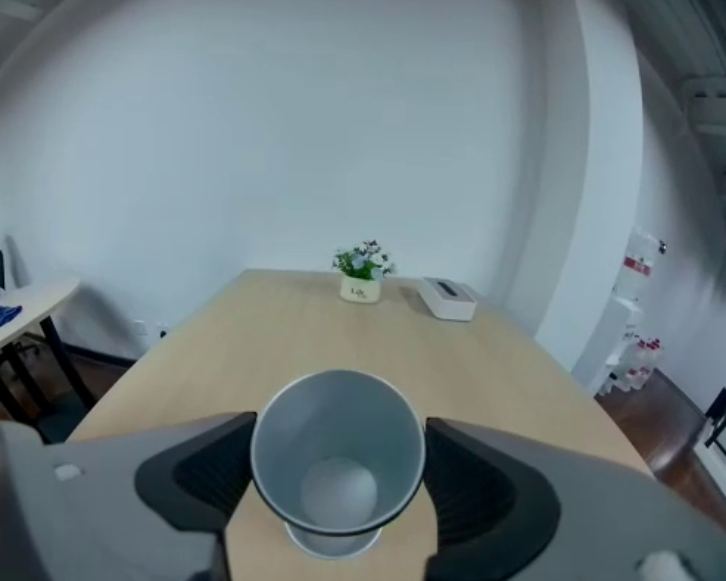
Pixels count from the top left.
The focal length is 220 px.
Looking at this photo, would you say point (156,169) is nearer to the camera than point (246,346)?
no
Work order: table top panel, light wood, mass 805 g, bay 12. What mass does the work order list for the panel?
805 g
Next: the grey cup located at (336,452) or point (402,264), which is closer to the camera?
the grey cup located at (336,452)
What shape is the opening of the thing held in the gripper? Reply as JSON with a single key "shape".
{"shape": "round"}
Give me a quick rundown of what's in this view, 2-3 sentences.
A gripper with black finger pads is holding a grey cup over a light wood table, with the rim of another round item visible below it. At the far end of the table are a small pot of flowers and a white box-like item. Behind is a plain white wall, with part of another table at the left and some clear plastic containers at the right.
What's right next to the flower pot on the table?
A white box-like item with a dark patch on top is next to it.
